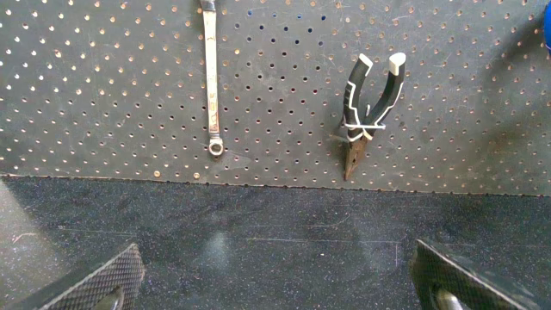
1. Along the tool's pointing axis, how far past the tip is the pliers at x=364, y=117? (Unit: inches) Round it.
10in.
2. What is the projected distance from the fingertips to the chrome wrench at x=215, y=150 along the approach direction? (Unit: inches) Round it.
10in.
3. How far across, left or right, is the chrome wrench at x=215, y=150 from the jaws? (Unit: inches) Round it.
Left 3in.
